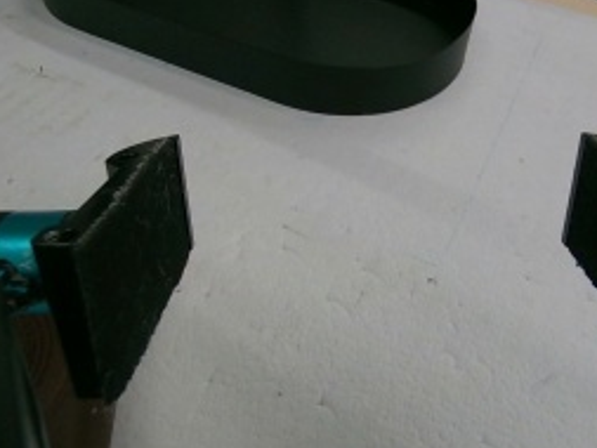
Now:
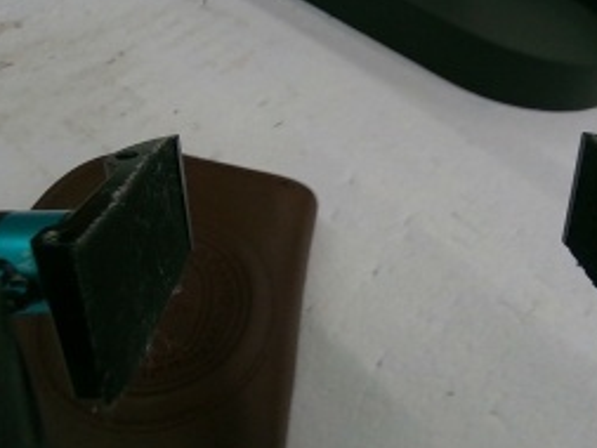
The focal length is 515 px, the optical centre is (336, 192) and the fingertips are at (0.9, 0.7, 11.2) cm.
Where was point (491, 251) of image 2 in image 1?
[321, 253]
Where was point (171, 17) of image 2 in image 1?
[6, 91]
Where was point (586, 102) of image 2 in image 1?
[410, 99]
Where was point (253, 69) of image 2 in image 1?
[89, 126]
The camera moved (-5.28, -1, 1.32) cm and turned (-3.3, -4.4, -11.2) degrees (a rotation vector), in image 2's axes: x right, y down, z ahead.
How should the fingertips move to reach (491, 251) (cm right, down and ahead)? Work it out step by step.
Match in image 1: (321, 253)
Lens distortion: small
Corrected for the turn = (321, 253) rotated by (3.3, 4.4, 11.2) degrees = (352, 223)
Disparity in x = 352 - 491 = -139 px
Pixels from centre = 352 - 336 = 16 px
Depth = (focal length × move right - pixels from centre × move ahead) / disparity = (515 × (-5.28) - 16 × 1.32) / (-139) = (-2719.2 - 21.12) / (-139) = -2740.32 / (-139) = 19.7 cm
Right of the camera = (x - centre x) × depth / focal length = (491 - 336) × 19.7 / 515 = 5.9 cm
Down from the camera = (y - centre y) × depth / focal length = (251 - 192) × 19.7 / 515 = 2.3 cm
From the fingertips = (right, down, depth) - fingertips = (5.9, 2.3, 19.7) - (0.9, 0.7, 11.2) = (5.0, 1.6, 8.5) cm
Between the fingers? no
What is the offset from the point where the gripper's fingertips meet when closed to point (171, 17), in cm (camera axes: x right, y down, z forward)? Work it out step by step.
Match in image 1: (6, 91)
Lens distortion: small
Corrected for the turn = (6, 91) rotated by (3.3, 4.4, 11.2) degrees = (82, 8)
Disparity in x = 82 - 171 = -89 px
Pixels from centre = 82 - 336 = -254 px
Depth = (focal length × move right - pixels from centre × move ahead) / disparity = (515 × (-5.28) - (-254) × 1.32) / (-89) = (-2719.2 - (-335.28)) / (-89) = -2383.92 / (-89) = 26.8 cm
Right of the camera = (x - centre x) × depth / focal length = (171 - 336) × 26.8 / 515 = -8.6 cm
Down from the camera = (y - centre y) × depth / focal length = (17 - 192) × 26.8 / 515 = -9.1 cm
From the fingertips = (right, down, depth) - fingertips = (-8.6, -9.1, 26.8) - (0.9, 0.7, 11.2) = (-9.5, -9.8, 15.6) cm
Between the fingers? no
